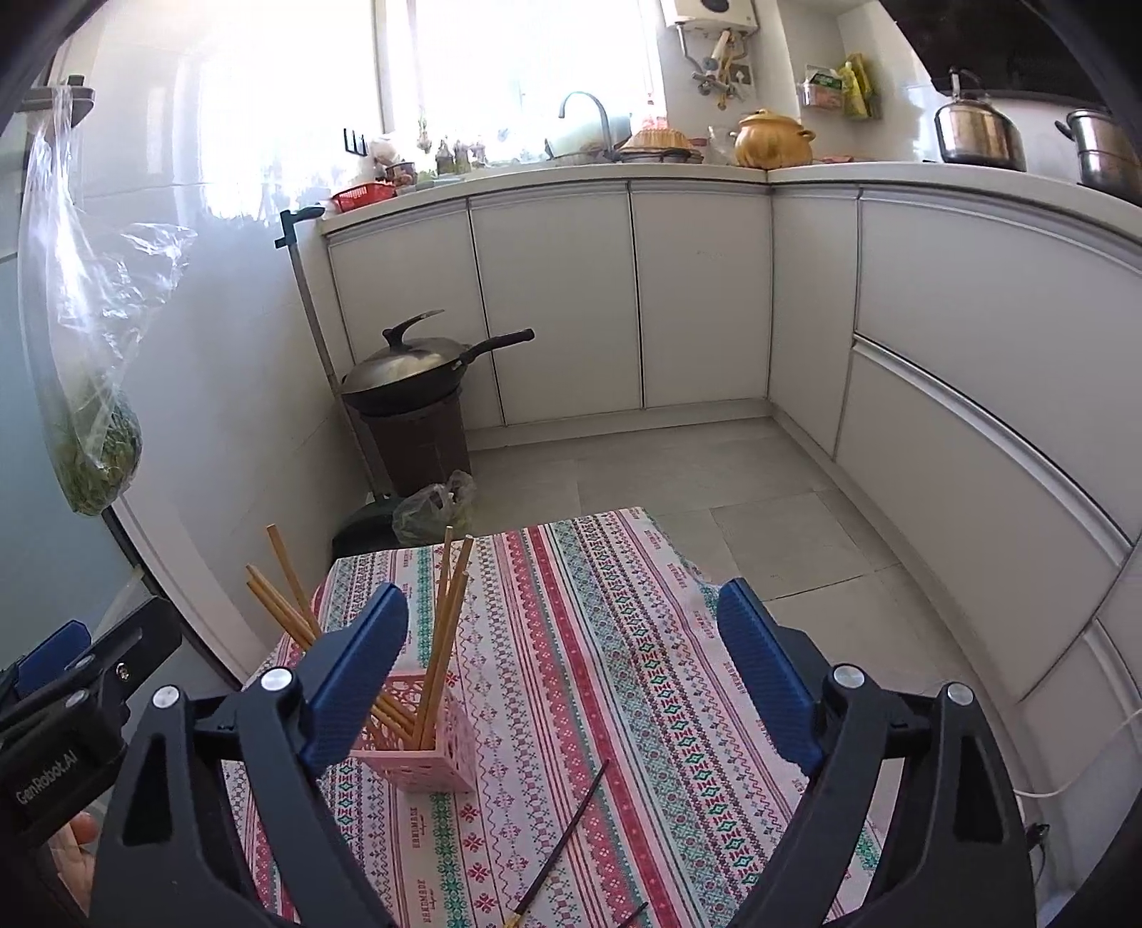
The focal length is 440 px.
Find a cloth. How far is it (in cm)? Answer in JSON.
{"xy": [589, 646], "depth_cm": 40.7}
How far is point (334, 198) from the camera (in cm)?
93.0
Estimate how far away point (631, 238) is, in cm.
99.3
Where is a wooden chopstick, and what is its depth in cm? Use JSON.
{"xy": [271, 530], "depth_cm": 24.1}
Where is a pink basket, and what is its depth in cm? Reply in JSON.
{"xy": [446, 768], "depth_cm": 25.9}
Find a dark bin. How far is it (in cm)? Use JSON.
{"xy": [422, 446], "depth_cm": 97.5}
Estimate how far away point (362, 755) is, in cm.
23.6
